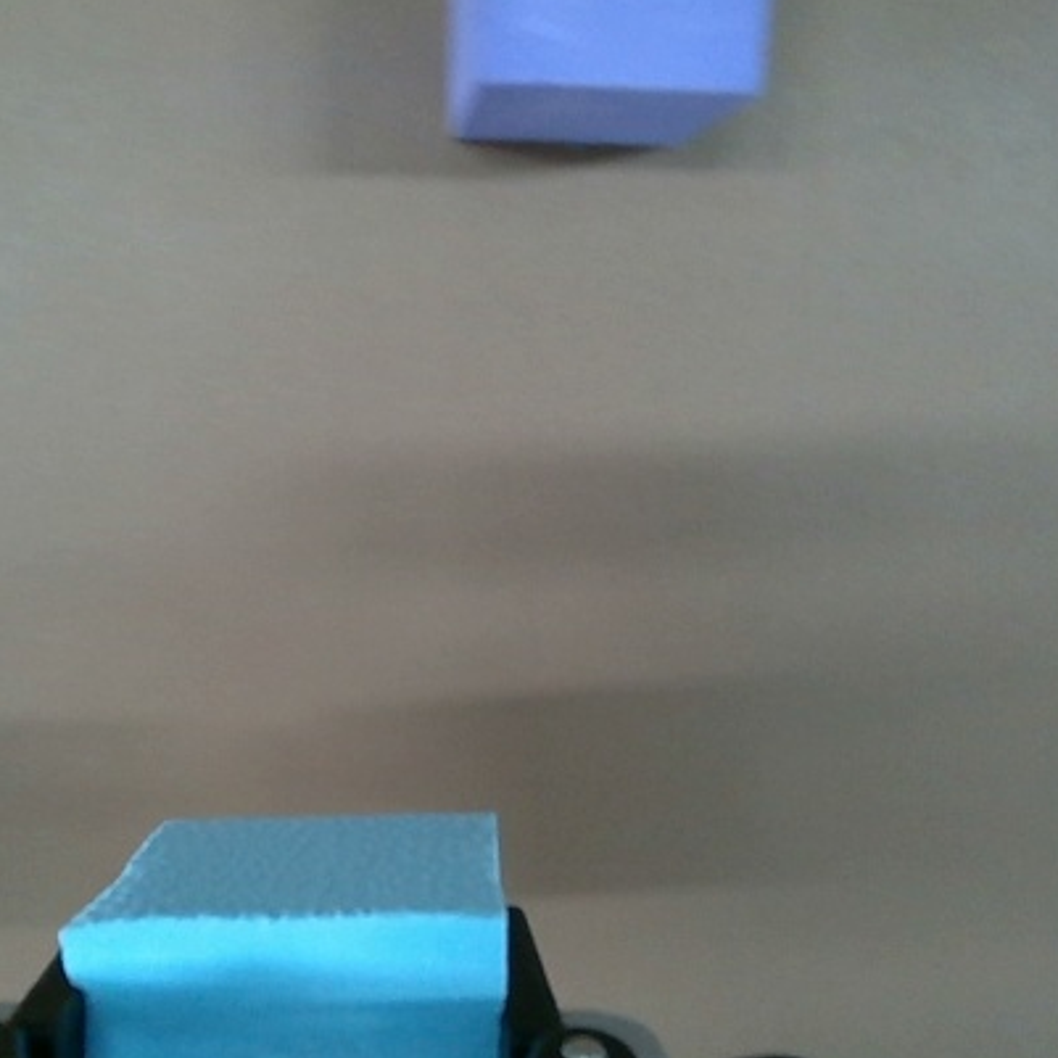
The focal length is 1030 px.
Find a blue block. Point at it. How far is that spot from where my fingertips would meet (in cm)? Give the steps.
Where the fingertips would meet: at (314, 956), depth ~ 16.4 cm
Blue block: at (296, 977), depth ~ 12.6 cm
Forward = object depth - fingertip depth = 12.6 - 16.4 = -3.8 cm
Right of the fingertips ~ 0.0 cm
Down from the fingertips ~ -1.1 cm
Straight-line distance = sqrt(forward**2 + right**2 + down**2) = sqrt((-3.8)**2 + 0.0**2 + (-1.1)**2) = 4.0 cm
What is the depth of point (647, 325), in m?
0.279
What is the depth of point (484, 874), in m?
0.145
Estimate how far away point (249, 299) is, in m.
0.273
